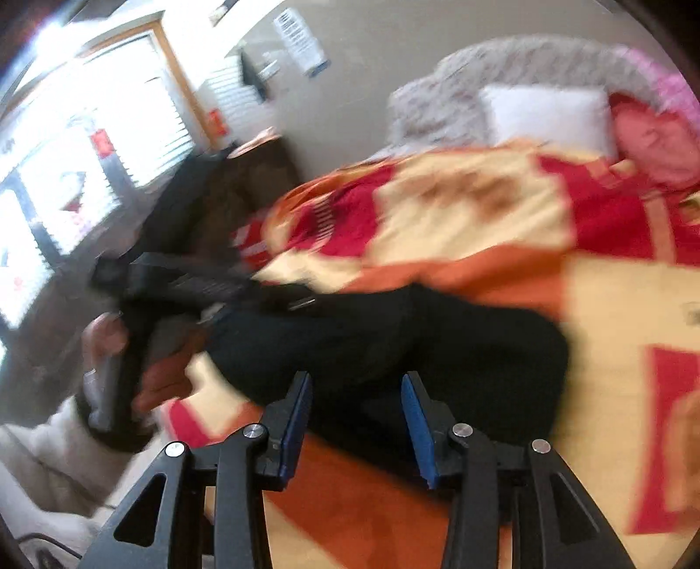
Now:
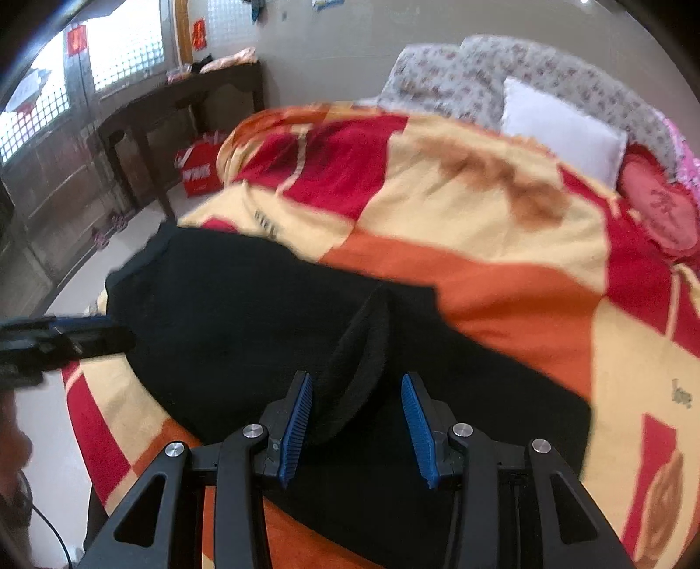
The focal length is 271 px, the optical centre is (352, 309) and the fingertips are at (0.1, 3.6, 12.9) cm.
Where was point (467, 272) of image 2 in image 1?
[445, 270]
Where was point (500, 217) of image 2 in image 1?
[467, 220]
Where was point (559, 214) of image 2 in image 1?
[514, 199]
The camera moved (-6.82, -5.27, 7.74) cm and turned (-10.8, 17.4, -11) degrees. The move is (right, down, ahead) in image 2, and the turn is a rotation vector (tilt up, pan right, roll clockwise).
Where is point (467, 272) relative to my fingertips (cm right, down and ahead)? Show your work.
In image 1: (445, 270)
Lens distortion: small
Without the rotation = (445, 270) rotated by (10.8, -17.4, 11) degrees = (372, 230)
Shift in x = 372 − 467 = -95 px
Pixels from centre = 372 − 352 = 20 px
Depth = (focal length × move right − pixels from centre × move ahead) / shift = (271 × (-6.82) − 20 × 7.74) / (-95) = (-1848.22 − 154.8) / (-95) = -2003.02 / (-95) = 21.1 cm
Right of the camera ≈ 9.6 cm
Down from the camera ≈ -3.1 cm
From the fingertips = (right, down, depth) − fingertips = (9.6, -3.1, 21.1) − (0.1, 3.6, 12.9) = (9.5, -6.7, 8.2) cm
Between the fingers? no
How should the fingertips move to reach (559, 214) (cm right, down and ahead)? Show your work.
In image 1: (514, 199)
Lens distortion: too large to triangulate
Estimated depth ≈ 19.4 cm
Right of the camera ≈ 20.2 cm
Down from the camera ≈ -9.3 cm
From the fingertips = (right, down, depth) − fingertips = (20.2, -9.3, 19.4) − (0.1, 3.6, 12.9) = (20.1, -12.9, 6.5) cm
Between the fingers? no
